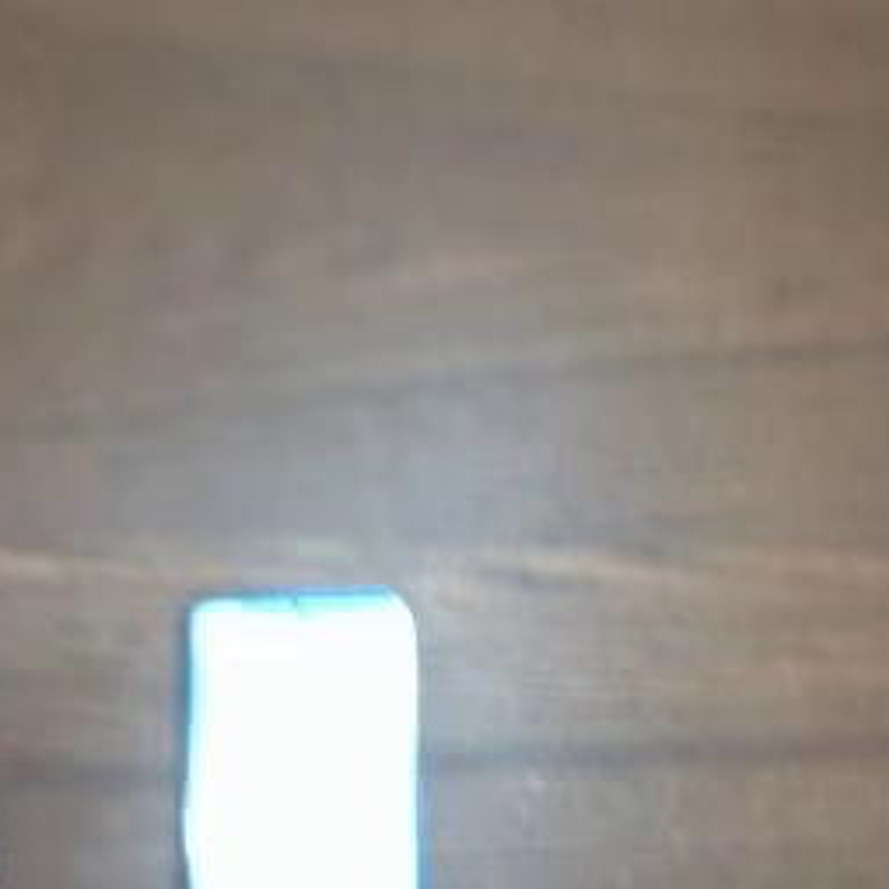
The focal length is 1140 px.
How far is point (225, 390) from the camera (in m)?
0.42
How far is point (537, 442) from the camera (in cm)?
44.8
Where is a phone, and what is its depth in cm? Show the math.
Location: (299, 803)
Edges: (183, 815), (421, 810)
Apparent size = √((421 - 183)² + (815 - 810)²) = 238 px
Physical size ≈ 7.8 cm
Distance = focal length × physical size / apparent size = 1140 × 7.8 / 238 = 37.4 cm
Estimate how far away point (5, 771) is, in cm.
35.9
